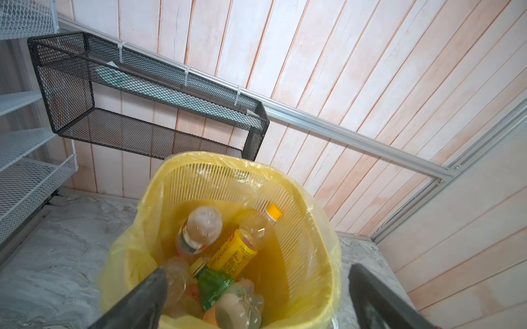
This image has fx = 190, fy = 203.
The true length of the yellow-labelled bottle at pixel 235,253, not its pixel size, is 6.1 inches.
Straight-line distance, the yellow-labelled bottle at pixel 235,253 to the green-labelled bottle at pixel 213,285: 2.4 inches.
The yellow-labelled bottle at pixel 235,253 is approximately 2.2 inches in width.
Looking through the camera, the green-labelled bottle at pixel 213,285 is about 12.9 inches away.
